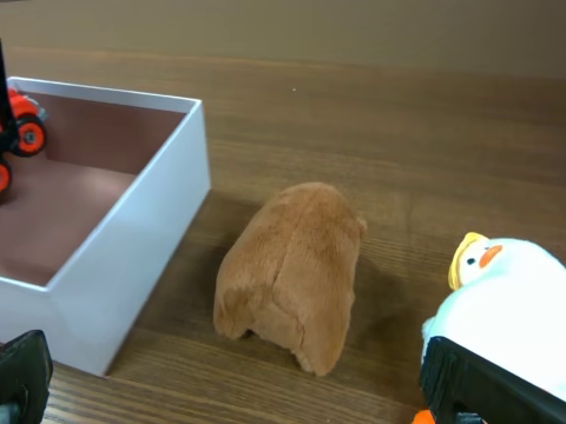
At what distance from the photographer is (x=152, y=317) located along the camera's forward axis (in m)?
0.26

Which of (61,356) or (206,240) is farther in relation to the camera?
(206,240)

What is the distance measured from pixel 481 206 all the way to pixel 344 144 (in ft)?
0.47

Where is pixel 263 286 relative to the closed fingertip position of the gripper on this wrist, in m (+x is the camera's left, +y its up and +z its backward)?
(0.000, -0.004, -0.103)

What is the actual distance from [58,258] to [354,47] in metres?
0.48

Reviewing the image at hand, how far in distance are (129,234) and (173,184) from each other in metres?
0.06

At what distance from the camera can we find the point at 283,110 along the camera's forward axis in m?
0.47

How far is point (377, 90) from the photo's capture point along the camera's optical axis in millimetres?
521

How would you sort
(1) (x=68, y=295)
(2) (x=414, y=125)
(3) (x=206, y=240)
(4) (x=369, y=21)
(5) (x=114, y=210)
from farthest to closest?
(4) (x=369, y=21) → (2) (x=414, y=125) → (3) (x=206, y=240) → (5) (x=114, y=210) → (1) (x=68, y=295)

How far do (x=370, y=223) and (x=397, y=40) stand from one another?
343 millimetres

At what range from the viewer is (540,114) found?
48.3 centimetres

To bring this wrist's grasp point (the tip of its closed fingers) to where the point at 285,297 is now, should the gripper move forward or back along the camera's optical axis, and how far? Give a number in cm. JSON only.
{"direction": "forward", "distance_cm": 10.3}

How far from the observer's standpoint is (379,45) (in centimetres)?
56.1

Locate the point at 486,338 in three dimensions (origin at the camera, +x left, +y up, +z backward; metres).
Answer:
(-0.091, -0.057, -0.183)

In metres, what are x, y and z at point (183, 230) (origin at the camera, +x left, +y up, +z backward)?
(0.083, -0.015, -0.312)

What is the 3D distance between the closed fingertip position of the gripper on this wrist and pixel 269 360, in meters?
0.16

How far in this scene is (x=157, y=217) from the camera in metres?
0.26

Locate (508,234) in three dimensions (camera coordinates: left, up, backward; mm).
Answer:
(-184, -19, -333)

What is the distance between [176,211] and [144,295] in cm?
6.8

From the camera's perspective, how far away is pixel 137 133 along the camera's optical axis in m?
0.33

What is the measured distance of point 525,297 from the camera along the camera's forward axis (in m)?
0.19

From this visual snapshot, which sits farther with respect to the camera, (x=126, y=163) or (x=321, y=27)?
(x=321, y=27)

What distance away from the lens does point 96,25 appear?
0.59 m

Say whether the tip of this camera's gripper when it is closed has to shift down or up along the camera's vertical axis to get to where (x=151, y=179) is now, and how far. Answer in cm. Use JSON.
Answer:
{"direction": "up", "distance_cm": 5.5}

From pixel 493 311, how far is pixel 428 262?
0.398 ft

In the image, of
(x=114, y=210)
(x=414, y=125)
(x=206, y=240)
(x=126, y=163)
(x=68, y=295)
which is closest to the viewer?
(x=68, y=295)

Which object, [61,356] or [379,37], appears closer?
[61,356]
